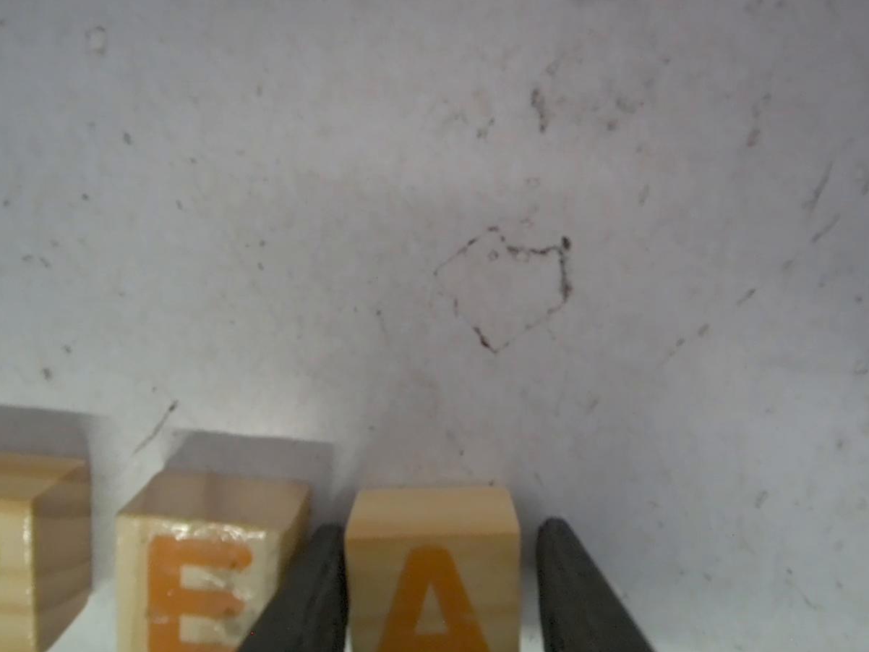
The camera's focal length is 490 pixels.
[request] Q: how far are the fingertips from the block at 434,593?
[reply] 1.1 cm
